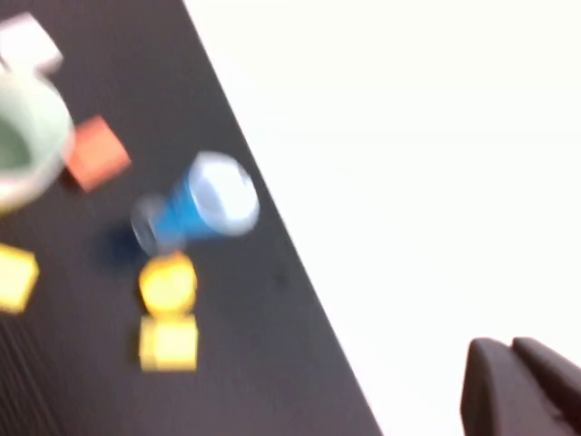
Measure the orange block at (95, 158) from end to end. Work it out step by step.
Real size ≈ 5.2 cm
Edges: (76, 131), (110, 178)
Apparent size = sqrt((110 - 76)^2 + (178 - 131)^2) = 58 px
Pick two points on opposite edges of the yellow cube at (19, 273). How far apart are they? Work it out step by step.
Real size ≈ 5.1 cm
Edges: (19, 250), (19, 312)
Apparent size = 312 - 250 = 62 px
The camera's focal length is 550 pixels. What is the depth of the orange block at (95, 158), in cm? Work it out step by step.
Depth = focal length * real size / apparent size = 550 * 5.2 / 58 = 49.3 cm
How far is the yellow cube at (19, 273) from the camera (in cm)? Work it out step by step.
Depth = focal length * real size / apparent size = 550 * 5.1 / 62 = 45.2 cm
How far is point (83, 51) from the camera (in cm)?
52.8
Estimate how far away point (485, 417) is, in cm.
8.0
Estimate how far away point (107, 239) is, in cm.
50.2
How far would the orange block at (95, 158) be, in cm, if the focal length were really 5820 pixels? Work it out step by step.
Depth = focal length * real size / apparent size = 5820 * 5.2 / 58 = 521.8 cm
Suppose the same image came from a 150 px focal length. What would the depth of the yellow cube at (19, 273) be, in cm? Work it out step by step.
Depth = focal length * real size / apparent size = 150 * 5.1 / 62 = 12.3 cm
